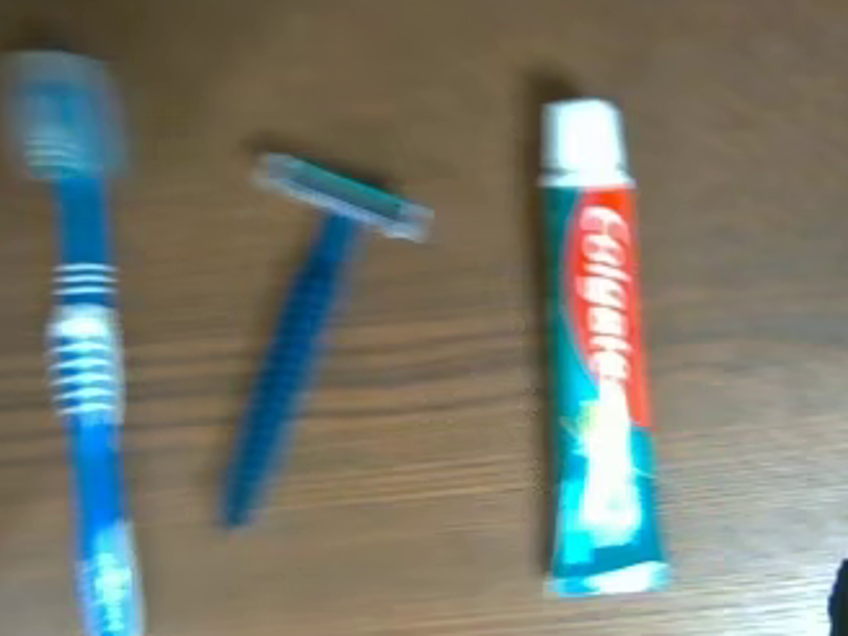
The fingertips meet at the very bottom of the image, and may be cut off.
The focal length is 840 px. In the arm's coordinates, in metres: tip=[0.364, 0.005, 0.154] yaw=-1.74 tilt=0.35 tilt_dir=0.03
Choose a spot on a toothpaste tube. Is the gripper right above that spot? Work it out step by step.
Toothpaste tube: pixel (608, 544)
Where the gripper would land: (427, 378)
Error right in the picture ≈ 0.056 m
Error up in the picture ≈ -0.048 m
Picture right, in the arm's axes = (cos(yaw), sin(yaw)) = (cos(-1.74), sin(-1.74)) = (-0.168, -0.986)
Picture up, in the arm's axes = (-sin(yaw), cos(yaw)) = (0.986, -0.168)
Move = error right × picture right + error up × picture up = 0.056 × (-0.168, -0.986) + (-0.048) × (0.986, -0.168) = (-0.057, -0.047) m
Target = tip + move = (0.364, 0.005) + (-0.057, -0.047) = (0.307, -0.042) m
Length of the move = √((-0.057)² + (-0.047)²) = 0.074 m
Lined up (within 0.02 m)? 0.074 ≥ 0.02, so no
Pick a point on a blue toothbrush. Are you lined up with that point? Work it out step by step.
Blue toothbrush: pixel (58, 81)
Where the gripper would land: (427, 378)
Error right in the picture ≈ -0.113 m
Error up in the picture ≈ 0.091 m
Picture right, in the arm's axes = (cos(yaw), sin(yaw)) = (cos(-1.74), sin(-1.74)) = (-0.168, -0.986)
Picture up, in the arm's axes = (-sin(yaw), cos(yaw)) = (0.986, -0.168)
Move = error right × picture right + error up × picture up = -0.113 × (-0.168, -0.986) + 0.091 × (0.986, -0.168) = (0.109, 0.096) m
Target = tip + move = (0.364, 0.005) + (0.109, 0.096) = (0.473, 0.101) m
Length of the move = √(0.109² + 0.096²) = 0.145 m
Lined up (within 0.02 m)? 0.145 ≥ 0.02, so no
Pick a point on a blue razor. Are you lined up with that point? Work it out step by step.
Blue razor: pixel (360, 208)
Where the gripper would land: (427, 378)
Error right in the picture ≈ -0.020 m
Error up in the picture ≈ 0.052 m
Picture right, in the arm's axes = (cos(yaw), sin(yaw)) = (cos(-1.74), sin(-1.74)) = (-0.168, -0.986)
Picture up, in the arm's axes = (-sin(yaw), cos(yaw)) = (0.986, -0.168)
Move = error right × picture right + error up × picture up = -0.020 × (-0.168, -0.986) + 0.052 × (0.986, -0.168) = (0.055, 0.011) m
Target = tip + move = (0.364, 0.005) + (0.055, 0.011) = (0.419, 0.016) m
Length of the move = √(0.055² + 0.011²) = 0.056 m
Lined up (within 0.02 m)? 0.056 ≥ 0.02, so no
